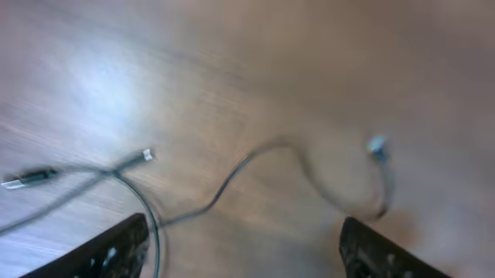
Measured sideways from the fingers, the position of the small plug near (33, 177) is 19 cm to the left.
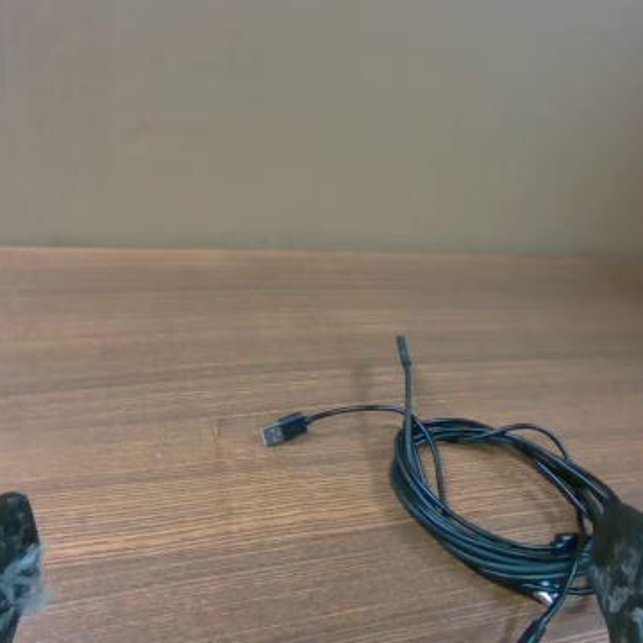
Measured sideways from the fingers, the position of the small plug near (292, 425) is 2 cm to the left.
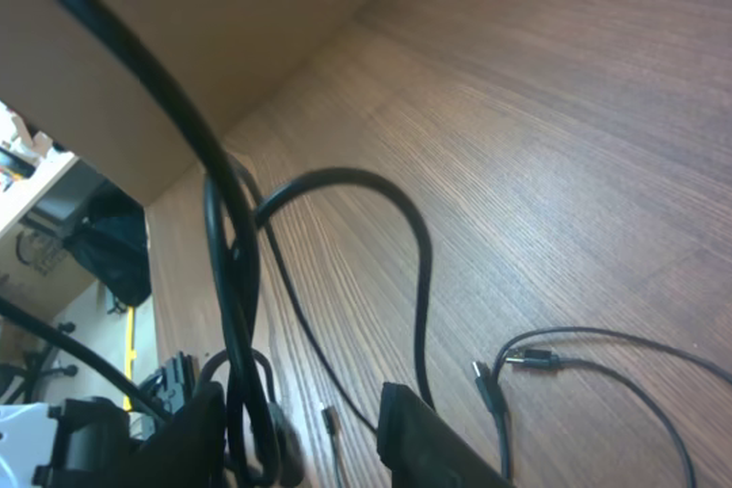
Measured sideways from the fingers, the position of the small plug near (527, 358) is 16 cm to the right.
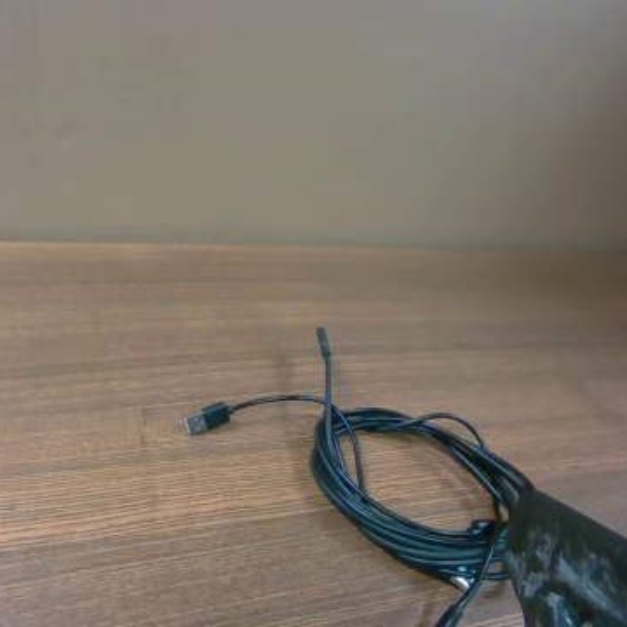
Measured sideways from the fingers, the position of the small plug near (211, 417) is 2 cm to the left.
